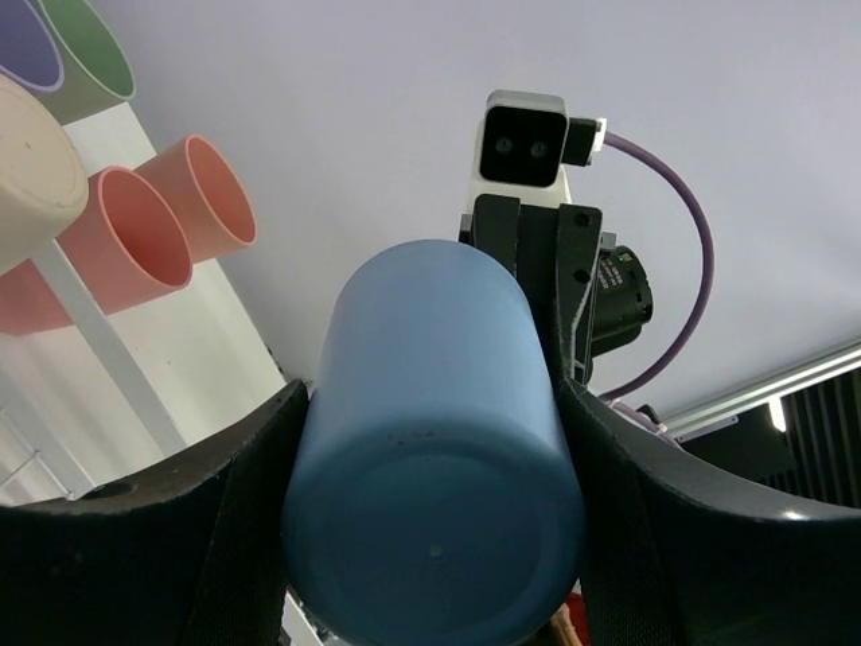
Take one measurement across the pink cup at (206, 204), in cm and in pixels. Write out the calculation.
True size ≈ 7.9 cm
Edge pixels: (171, 148), (235, 250)
Apparent size = sqrt((235 - 171)^2 + (250 - 148)^2) = 120 px
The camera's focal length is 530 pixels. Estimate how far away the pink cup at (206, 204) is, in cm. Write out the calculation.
Distance from the camera = focal length * true size / apparent size = 530 * 7.9 / 120 = 34.9 cm
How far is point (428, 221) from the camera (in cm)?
71.9
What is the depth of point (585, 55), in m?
0.657
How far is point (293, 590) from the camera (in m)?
0.063
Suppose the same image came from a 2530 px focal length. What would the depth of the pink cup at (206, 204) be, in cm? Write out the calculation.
Distance from the camera = focal length * true size / apparent size = 2530 * 7.9 / 120 = 166.6 cm
